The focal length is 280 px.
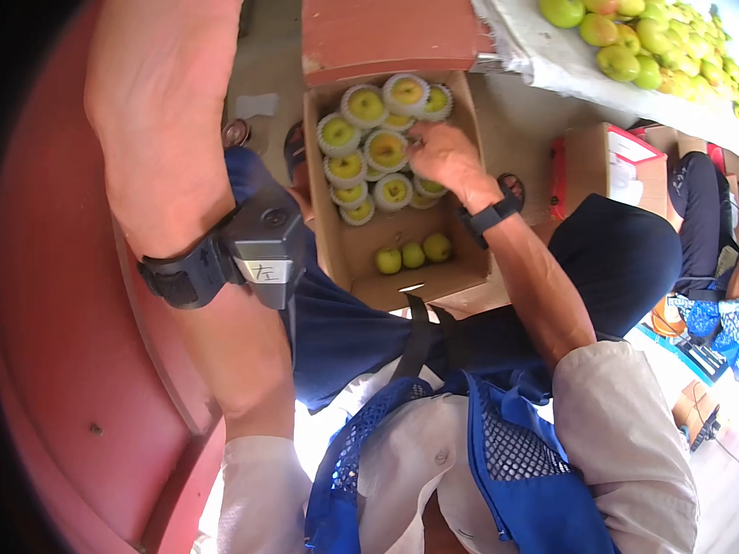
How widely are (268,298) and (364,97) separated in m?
0.42

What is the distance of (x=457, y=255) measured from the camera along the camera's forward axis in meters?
0.63

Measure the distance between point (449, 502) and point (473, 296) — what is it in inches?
24.74

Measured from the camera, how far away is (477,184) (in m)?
0.29

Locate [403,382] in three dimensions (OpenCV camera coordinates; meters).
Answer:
(0.035, 0.114, 0.292)

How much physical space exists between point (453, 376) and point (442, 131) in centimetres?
30.5

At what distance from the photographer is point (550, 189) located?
66.0 centimetres

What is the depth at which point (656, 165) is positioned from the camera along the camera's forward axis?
417 millimetres

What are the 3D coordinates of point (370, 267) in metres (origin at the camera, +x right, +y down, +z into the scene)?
(0.003, -0.024, 0.698)

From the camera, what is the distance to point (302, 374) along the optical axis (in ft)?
0.97

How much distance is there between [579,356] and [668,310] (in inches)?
28.58

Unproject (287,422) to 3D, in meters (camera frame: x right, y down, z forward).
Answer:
(-0.086, 0.140, 0.244)

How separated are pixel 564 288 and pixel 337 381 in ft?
0.95

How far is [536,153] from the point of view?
649mm

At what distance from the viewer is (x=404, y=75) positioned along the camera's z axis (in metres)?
0.39

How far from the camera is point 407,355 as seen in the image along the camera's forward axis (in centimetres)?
34.1

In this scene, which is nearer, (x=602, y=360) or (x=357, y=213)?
(x=602, y=360)

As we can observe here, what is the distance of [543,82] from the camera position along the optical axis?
226mm

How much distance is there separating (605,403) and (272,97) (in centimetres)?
85.4
